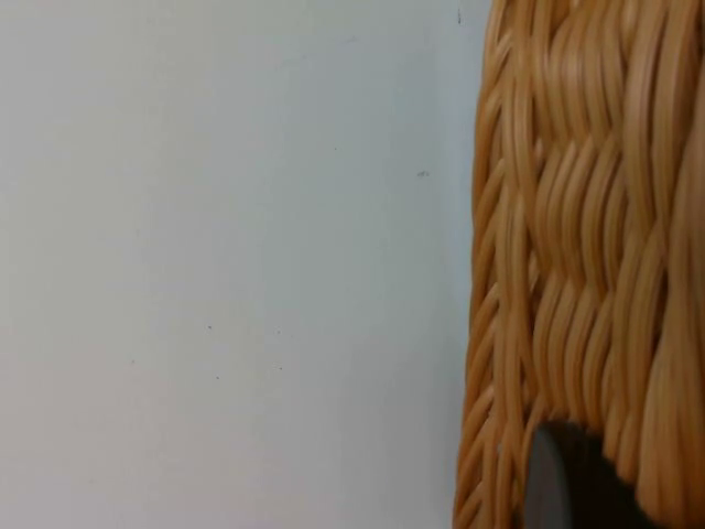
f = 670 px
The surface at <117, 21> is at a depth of 9.7 inches.
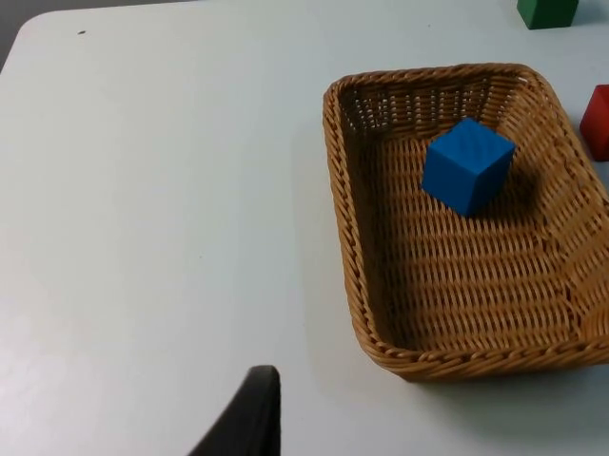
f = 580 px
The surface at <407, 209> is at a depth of 20.1 inches.
